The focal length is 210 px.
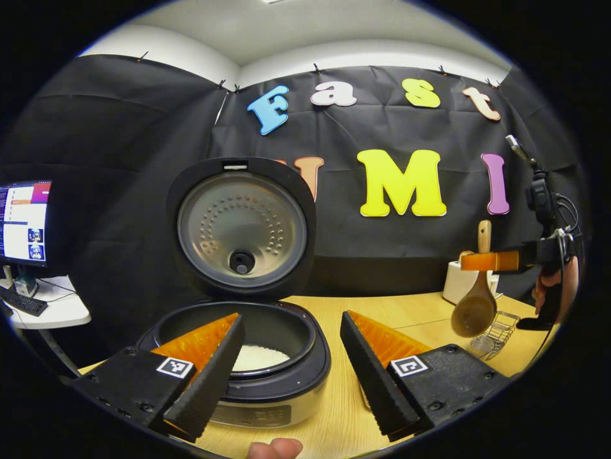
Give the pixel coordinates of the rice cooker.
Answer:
(272, 395)

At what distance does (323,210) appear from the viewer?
2.529ft

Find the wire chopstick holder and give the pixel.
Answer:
(494,335)

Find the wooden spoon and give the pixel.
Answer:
[475, 309]

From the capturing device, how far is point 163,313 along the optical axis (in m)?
0.701

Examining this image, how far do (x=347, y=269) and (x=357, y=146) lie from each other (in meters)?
0.545

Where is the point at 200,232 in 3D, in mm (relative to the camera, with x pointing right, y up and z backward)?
(-162, -5, -282)

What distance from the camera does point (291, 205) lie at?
10.73 inches

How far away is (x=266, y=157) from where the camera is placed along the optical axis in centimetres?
88.8

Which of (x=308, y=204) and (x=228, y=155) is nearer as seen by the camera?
(x=308, y=204)

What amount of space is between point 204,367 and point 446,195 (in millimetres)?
812

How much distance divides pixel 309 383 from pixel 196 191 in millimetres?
290

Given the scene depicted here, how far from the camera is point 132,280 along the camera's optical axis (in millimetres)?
599

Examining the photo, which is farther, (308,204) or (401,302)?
(401,302)

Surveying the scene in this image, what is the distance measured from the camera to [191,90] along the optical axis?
731 millimetres

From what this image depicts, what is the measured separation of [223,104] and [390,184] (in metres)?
1.129

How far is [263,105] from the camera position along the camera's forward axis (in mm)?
900

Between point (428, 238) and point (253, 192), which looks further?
point (428, 238)

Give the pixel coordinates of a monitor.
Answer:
[17, 222]

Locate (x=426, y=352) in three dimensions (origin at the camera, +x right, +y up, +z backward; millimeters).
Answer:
(59, -66, -66)

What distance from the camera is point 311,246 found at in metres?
0.299
